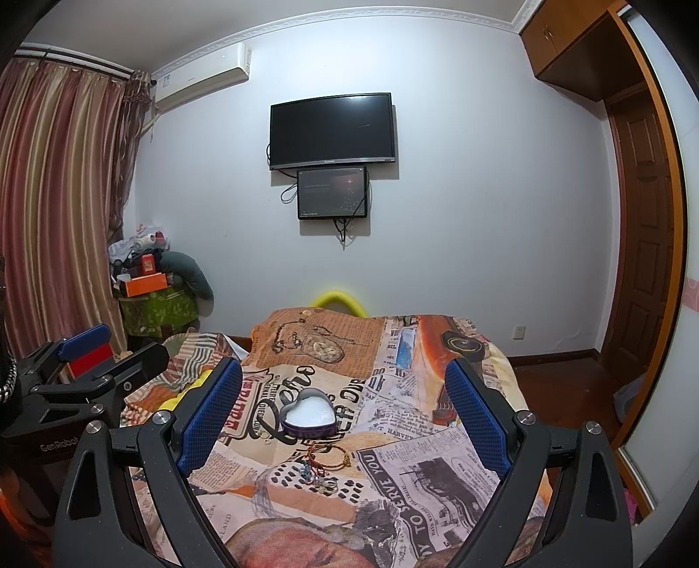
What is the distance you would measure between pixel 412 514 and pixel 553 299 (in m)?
1.83

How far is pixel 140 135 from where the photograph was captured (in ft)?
5.22

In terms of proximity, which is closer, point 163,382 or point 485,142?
point 163,382

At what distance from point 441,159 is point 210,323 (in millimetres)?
1936

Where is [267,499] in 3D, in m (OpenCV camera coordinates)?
(-0.087, 0.251, 0.241)

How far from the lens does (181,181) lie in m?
1.64

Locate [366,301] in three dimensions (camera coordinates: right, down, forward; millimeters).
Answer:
(159, 78, 1637)

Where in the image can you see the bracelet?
[330, 457]

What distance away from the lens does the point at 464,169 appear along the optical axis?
1352 millimetres

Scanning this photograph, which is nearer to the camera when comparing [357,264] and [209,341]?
[209,341]

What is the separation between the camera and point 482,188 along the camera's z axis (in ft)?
4.46

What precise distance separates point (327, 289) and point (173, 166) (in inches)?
60.29

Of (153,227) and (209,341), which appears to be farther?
(153,227)

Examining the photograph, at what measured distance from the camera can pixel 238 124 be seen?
1.49 metres

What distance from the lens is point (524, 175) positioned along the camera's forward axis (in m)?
1.28

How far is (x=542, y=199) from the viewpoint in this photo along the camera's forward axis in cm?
129.0

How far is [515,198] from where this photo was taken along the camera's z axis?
1.33m

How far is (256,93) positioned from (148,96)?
1.14 meters
